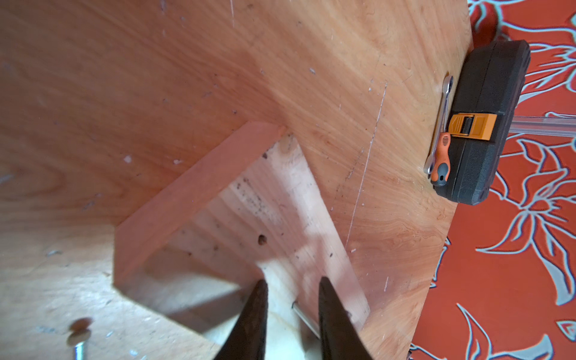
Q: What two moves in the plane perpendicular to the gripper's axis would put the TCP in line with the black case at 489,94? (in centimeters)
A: 31.1cm to the right, 5.0cm up
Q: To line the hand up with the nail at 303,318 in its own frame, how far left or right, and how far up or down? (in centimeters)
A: 0.7cm to the right, 3.7cm down
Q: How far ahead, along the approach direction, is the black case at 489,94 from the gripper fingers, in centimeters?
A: 27.3cm
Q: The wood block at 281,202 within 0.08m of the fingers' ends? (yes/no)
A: yes
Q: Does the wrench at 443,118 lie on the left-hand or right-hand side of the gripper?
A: right
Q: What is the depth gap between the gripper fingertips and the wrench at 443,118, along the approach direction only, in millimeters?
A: 257mm
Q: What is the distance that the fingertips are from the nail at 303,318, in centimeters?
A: 3.9cm
